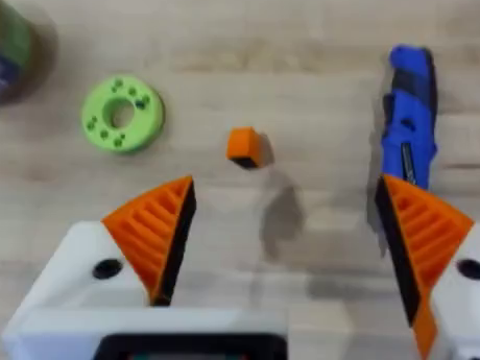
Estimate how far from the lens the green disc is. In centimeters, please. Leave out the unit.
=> 42.5
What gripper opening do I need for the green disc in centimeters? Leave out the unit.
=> 8.7
